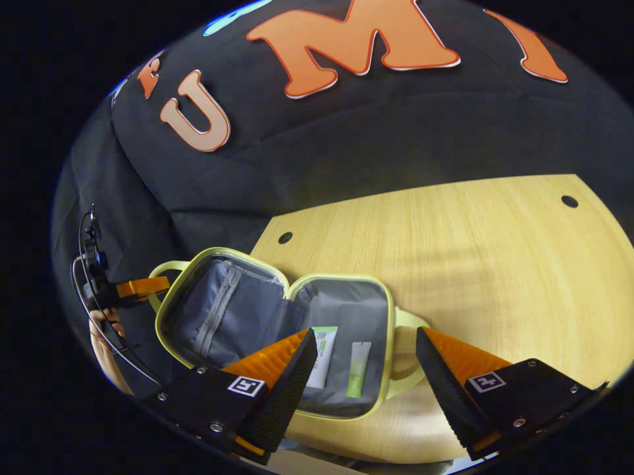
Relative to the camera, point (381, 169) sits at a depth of 0.534 m.
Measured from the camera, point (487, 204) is 0.403 m away.
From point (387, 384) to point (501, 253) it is 0.357 m.
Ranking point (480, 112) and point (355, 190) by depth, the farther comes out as point (355, 190).
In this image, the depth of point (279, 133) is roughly 0.490 m.
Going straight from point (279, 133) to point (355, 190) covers 0.299 m.
